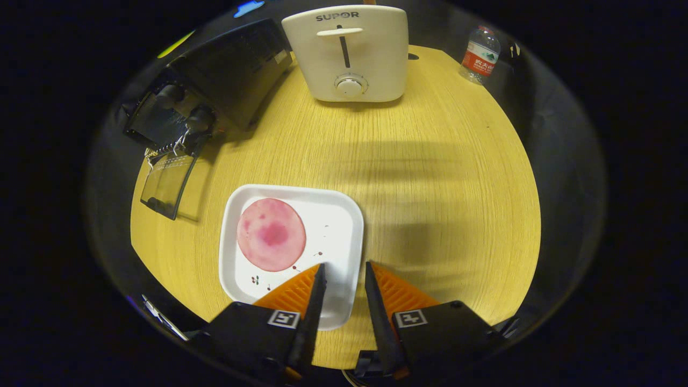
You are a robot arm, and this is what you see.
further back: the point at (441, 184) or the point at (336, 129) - The point at (336, 129).
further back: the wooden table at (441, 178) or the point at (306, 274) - The wooden table at (441, 178).
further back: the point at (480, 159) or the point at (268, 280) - The point at (480, 159).
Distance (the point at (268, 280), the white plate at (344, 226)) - 10.8 centimetres.
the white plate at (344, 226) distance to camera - 16.3 centimetres.
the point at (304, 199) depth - 17.2 centimetres.
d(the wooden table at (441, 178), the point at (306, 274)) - 17.3 centimetres.
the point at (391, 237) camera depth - 15.5 centimetres.
